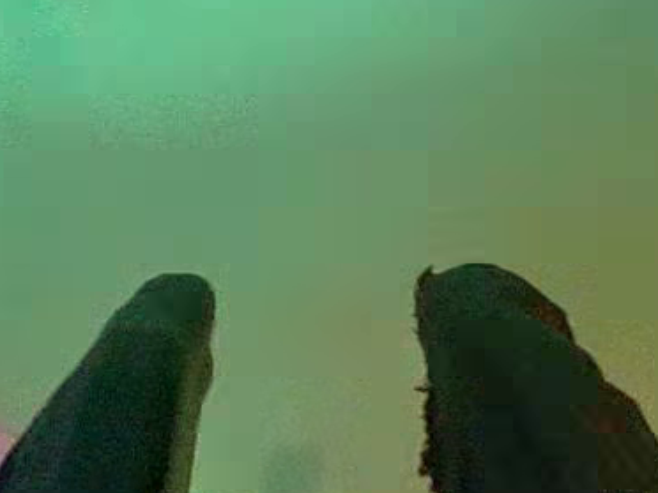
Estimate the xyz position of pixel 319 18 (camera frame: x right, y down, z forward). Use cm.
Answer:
(-0.2, -4.7, 14.8)

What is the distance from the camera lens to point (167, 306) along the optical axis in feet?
0.282

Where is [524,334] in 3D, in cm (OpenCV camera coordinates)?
(2.1, 1.0, 8.1)

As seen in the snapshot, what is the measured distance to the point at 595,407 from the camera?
0.070 m

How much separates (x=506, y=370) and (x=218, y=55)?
0.112m

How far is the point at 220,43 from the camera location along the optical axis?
0.526 ft

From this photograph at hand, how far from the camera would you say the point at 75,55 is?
177mm

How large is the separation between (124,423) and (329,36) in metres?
0.105

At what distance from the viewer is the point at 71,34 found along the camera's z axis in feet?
0.570

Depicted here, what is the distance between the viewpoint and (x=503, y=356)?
3.07 inches

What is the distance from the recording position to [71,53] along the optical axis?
17.7 centimetres

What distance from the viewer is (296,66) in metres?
0.156

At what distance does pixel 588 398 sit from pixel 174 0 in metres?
0.127

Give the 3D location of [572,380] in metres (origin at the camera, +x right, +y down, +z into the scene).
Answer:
(0.023, 0.013, 0.073)

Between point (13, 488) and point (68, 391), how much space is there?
1.1 cm

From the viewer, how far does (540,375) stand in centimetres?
7.3
